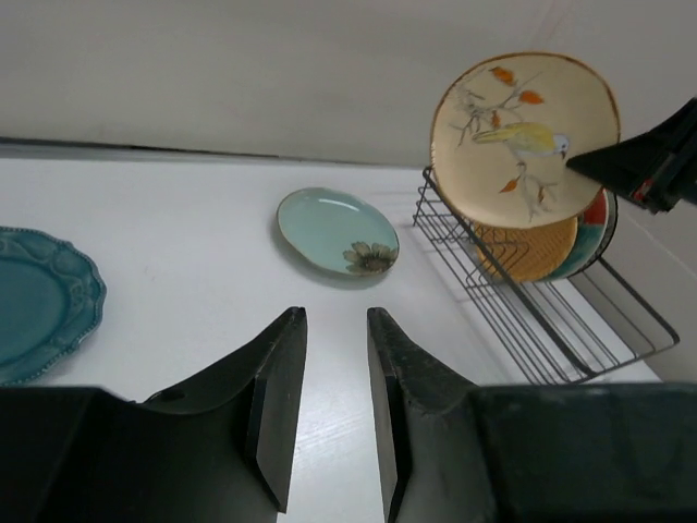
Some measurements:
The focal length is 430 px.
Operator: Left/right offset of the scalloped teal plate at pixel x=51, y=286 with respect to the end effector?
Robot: 307 millimeters left.
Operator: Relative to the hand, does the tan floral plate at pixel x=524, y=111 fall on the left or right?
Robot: Right.
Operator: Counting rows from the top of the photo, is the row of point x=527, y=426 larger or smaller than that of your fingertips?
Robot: Larger.
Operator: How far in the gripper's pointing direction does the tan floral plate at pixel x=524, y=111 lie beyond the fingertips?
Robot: 346 millimeters.
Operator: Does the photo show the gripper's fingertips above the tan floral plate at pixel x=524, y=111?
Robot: No.
